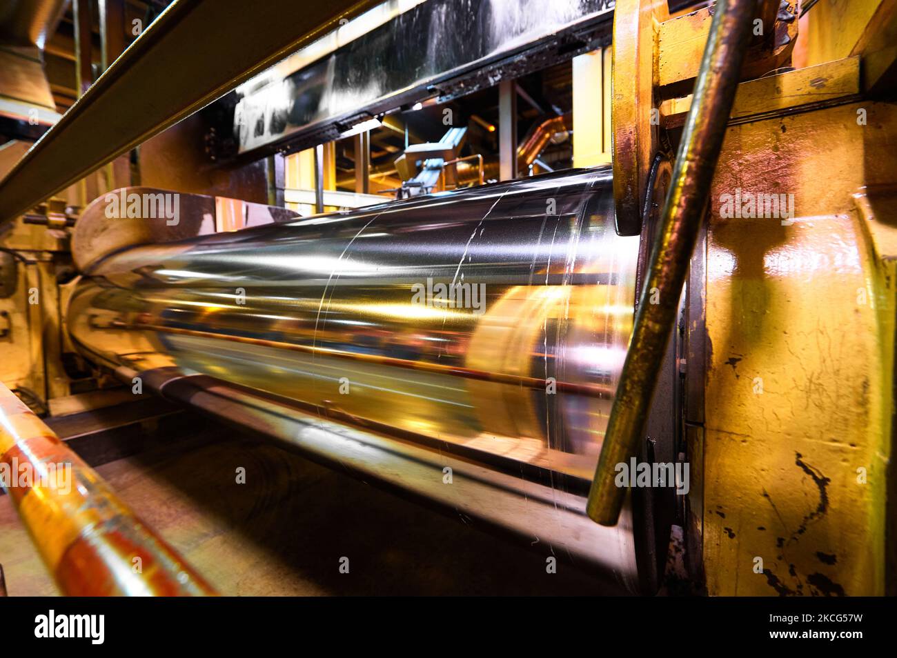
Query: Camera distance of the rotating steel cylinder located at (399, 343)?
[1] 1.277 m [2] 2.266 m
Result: [1] 1.277 m
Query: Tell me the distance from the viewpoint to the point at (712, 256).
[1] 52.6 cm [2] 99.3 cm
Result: [2] 99.3 cm
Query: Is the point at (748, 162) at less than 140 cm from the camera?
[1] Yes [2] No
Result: [1] Yes
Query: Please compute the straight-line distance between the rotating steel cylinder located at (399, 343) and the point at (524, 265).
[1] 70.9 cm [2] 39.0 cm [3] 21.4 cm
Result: [2] 39.0 cm
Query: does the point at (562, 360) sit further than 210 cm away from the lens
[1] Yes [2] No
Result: [2] No
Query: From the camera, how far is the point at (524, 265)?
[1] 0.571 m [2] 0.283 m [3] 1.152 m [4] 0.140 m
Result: [3] 1.152 m
